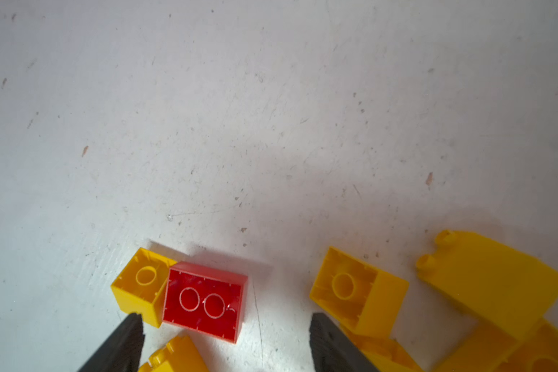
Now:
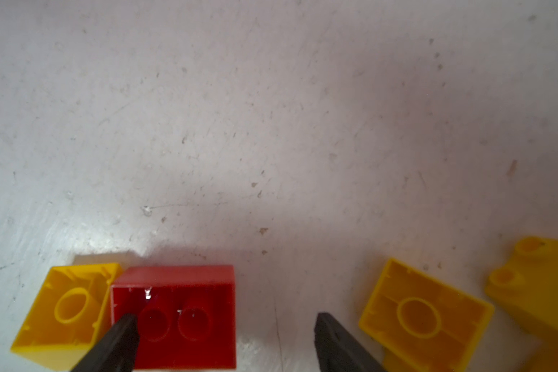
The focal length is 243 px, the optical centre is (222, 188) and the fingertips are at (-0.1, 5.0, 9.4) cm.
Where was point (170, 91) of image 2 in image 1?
[184, 142]
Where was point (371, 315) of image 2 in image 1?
[316, 288]
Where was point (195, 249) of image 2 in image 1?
[199, 242]
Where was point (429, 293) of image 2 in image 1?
[351, 269]
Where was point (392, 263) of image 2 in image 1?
[330, 249]
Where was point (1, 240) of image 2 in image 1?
[87, 238]
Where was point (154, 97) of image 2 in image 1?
[174, 147]
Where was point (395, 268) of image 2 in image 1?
[332, 252]
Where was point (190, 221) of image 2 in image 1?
[196, 224]
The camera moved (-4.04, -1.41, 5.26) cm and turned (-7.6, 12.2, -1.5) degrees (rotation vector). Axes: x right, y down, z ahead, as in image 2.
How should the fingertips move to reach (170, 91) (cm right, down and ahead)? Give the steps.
Same point in image 1: (184, 142)
Lens distortion: small
Without the rotation = (184, 142) rotated by (7.6, -12.2, 1.5) degrees = (128, 102)
Shift in x = 128 - 170 = -42 px
Pixels from centre = 128 - 222 = -94 px
Depth = (focal length · move right - pixels from centre · move ahead) / shift = (243 · (-4.04) - (-94) · 5.26) / (-42) = (-981.72 - (-494.44)) / (-42) = -487.28 / (-42) = 11.6 cm
Right of the camera ≈ -2.5 cm
Down from the camera ≈ -4.4 cm
Offset = (right, down, depth) - fingertips = (-2.5, -4.4, 11.6) - (-0.1, 5.0, 9.4) = (-2.4, -9.4, 2.2) cm
Between the fingers? no
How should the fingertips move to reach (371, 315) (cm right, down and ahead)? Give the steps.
Same point in image 1: (316, 288)
Lens distortion: small
Without the rotation = (316, 288) rotated by (7.6, -12.2, 1.5) degrees = (256, 249)
Shift in x = 256 - 371 = -115 px
Pixels from centre = 256 - 222 = 34 px
Depth = (focal length · move right - pixels from centre · move ahead) / shift = (243 · (-4.04) - 34 · 5.26) / (-115) = (-981.72 - 178.84) / (-115) = -1160.56 / (-115) = 10.1 cm
Right of the camera ≈ 6.2 cm
Down from the camera ≈ 4.9 cm
Offset = (right, down, depth) - fingertips = (6.2, 4.9, 10.1) - (-0.1, 5.0, 9.4) = (6.3, -0.1, 0.7) cm
Between the fingers? no
